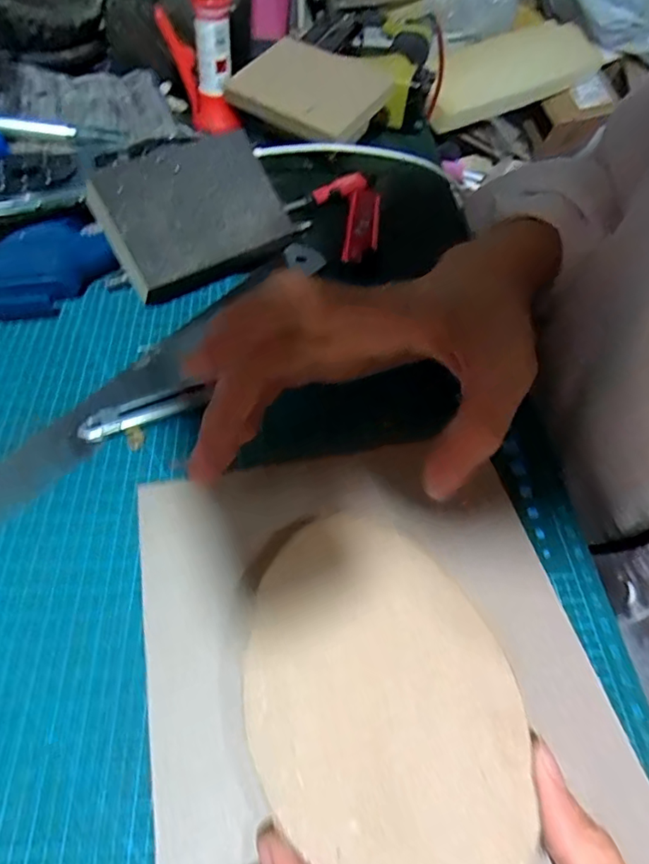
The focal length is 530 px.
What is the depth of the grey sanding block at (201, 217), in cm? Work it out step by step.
Edge pixels: (108, 244), (270, 180)
Real span ≈ 10.1 cm
Apparent span = √((270 - 108)² + (244 - 180)²) = 174 px
Depth = focal length × real span / apparent span = 530 × 10.1 / 174 = 30.8 cm
